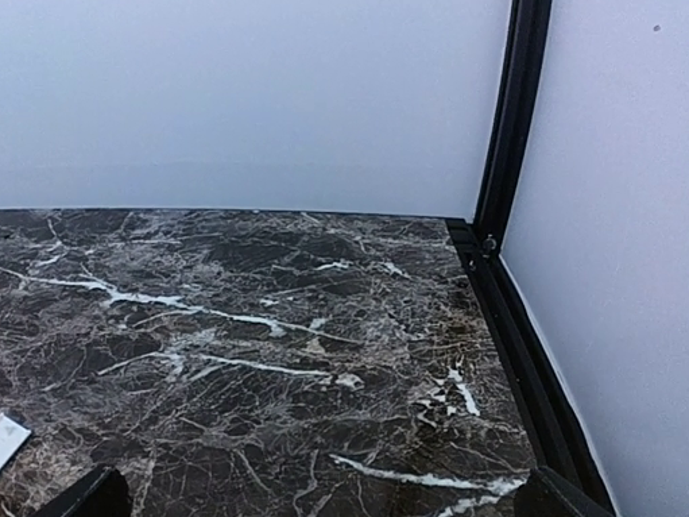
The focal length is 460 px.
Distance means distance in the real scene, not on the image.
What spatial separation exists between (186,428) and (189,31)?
35.0 cm

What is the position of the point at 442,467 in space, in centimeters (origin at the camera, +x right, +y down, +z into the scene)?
(5.3, 11.1, 22.5)

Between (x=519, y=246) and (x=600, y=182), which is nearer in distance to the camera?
(x=600, y=182)

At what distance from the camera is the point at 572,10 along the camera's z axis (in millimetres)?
331

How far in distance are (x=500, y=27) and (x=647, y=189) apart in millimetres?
236

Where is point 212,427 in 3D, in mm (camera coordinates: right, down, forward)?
(-73, 94, 238)

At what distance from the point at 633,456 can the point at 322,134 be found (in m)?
0.387

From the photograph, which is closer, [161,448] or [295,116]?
[161,448]

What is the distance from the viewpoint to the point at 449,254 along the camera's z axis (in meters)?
0.408

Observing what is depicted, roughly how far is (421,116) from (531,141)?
11.4cm

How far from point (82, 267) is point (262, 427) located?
0.224 meters

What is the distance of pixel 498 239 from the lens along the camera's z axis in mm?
491

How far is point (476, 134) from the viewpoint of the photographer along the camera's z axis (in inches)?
18.00

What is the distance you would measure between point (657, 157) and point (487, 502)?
0.745 feet

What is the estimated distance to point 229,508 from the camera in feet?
0.647

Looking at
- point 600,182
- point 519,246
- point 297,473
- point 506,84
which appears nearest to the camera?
point 297,473

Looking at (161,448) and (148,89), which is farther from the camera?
(148,89)

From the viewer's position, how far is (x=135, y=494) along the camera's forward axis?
0.195 metres

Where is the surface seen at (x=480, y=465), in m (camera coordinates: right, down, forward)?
(0.075, 0.111, 0.227)

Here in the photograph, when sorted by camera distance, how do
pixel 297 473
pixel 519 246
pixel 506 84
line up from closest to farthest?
pixel 297 473, pixel 506 84, pixel 519 246

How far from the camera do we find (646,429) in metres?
0.230

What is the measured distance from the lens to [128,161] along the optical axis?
45.0 cm

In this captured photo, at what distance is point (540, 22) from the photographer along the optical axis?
0.374 meters
